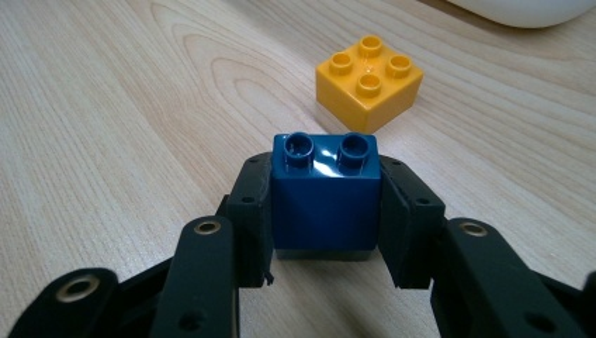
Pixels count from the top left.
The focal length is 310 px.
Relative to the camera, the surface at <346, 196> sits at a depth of 3.2 inches.
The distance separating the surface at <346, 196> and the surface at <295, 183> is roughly 0.5 inches.
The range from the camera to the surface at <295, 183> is 3.2 inches.
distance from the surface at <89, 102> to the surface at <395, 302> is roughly 6.6 inches
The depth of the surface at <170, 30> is 7.1 inches.
